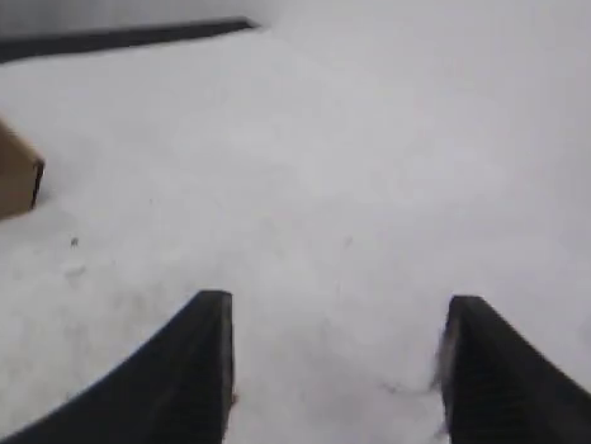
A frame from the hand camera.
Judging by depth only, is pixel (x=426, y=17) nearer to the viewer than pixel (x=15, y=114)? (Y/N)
N

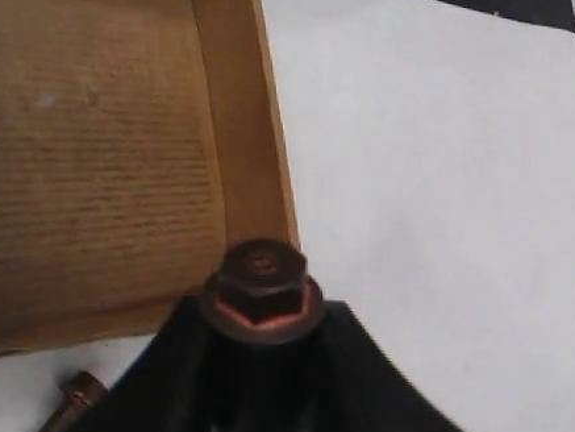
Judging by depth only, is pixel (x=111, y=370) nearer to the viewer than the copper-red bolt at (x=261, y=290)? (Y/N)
N

